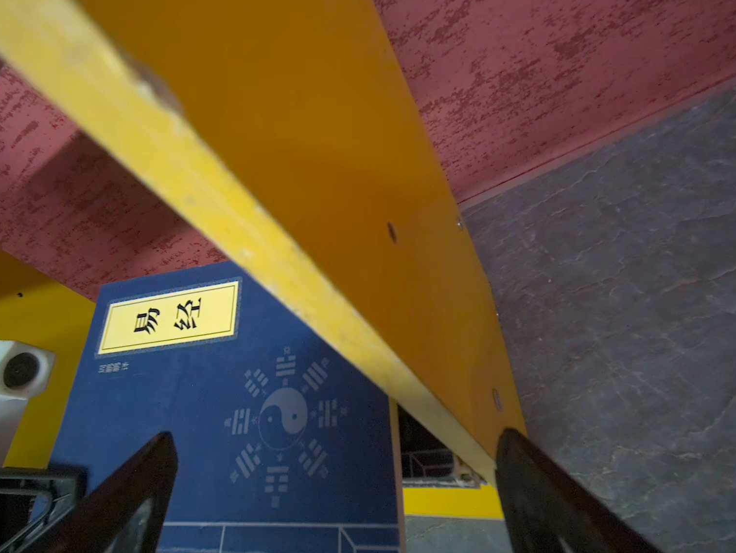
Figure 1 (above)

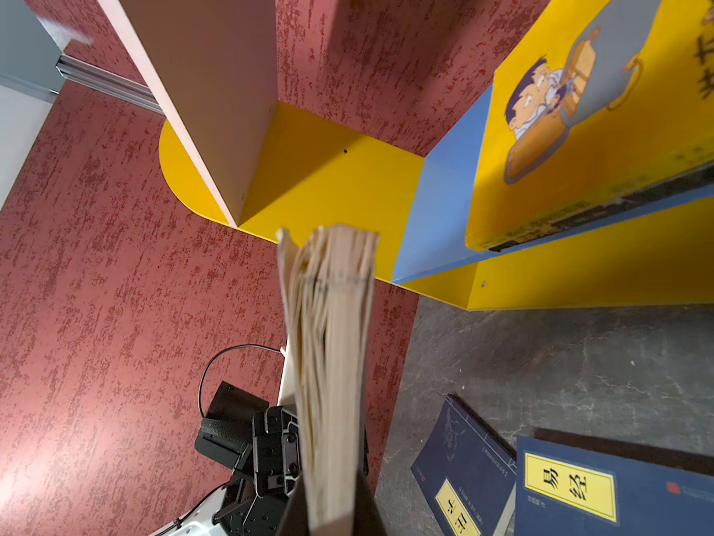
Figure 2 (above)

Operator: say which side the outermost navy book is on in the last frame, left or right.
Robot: Right.
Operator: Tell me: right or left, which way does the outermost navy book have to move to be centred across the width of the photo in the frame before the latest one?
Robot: Right.
